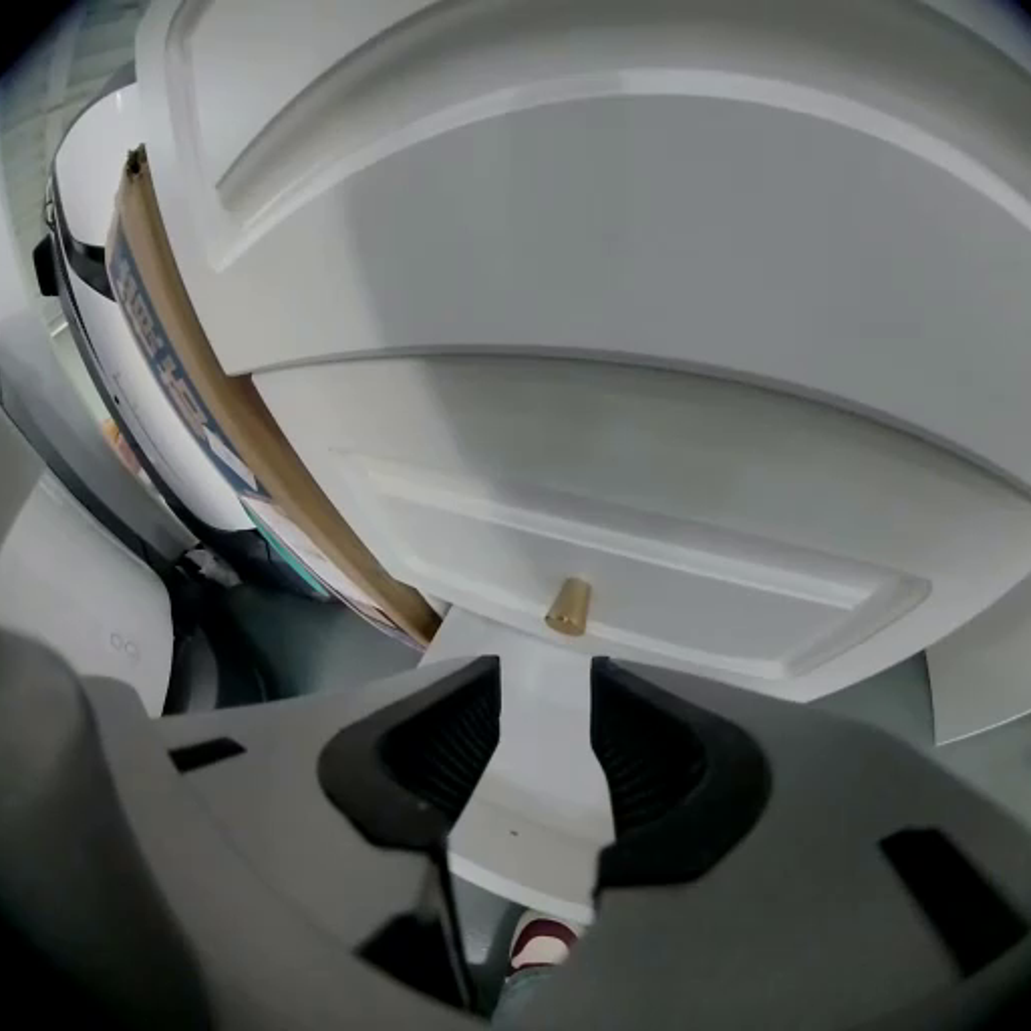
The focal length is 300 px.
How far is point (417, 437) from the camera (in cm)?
11.2
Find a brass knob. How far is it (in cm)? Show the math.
Position in the image: (568, 607)
Edge pixels: (564, 635), (572, 577)
Apparent size = √((572 - 564)² + (635 - 577)²) = 59 px
True size ≈ 2.7 cm
Distance from the camera = focal length × true size / apparent size = 300 × 2.7 / 59 = 13.7 cm
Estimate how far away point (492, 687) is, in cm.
9.4
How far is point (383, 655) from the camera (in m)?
0.513
